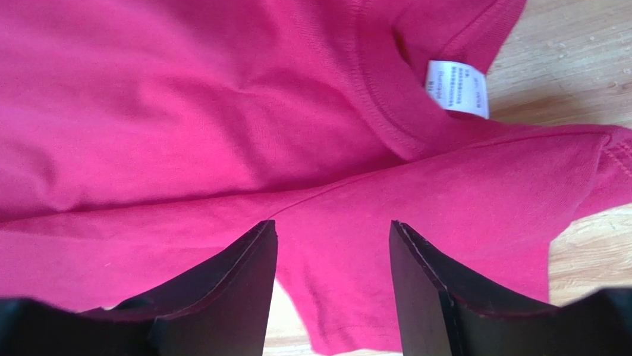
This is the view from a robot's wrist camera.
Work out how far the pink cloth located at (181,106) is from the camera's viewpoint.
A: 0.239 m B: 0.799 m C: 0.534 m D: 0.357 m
A: 0.239 m
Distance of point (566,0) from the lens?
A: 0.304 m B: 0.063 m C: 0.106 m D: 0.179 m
D: 0.179 m
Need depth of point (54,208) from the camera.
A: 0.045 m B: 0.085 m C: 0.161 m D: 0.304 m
D: 0.304 m
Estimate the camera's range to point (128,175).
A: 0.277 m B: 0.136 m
A: 0.277 m
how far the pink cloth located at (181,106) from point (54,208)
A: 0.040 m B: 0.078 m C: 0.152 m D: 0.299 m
C: 0.152 m
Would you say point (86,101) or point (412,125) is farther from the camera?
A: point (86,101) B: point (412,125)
A: point (86,101)
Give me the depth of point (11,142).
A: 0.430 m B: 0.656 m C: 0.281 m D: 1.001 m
C: 0.281 m
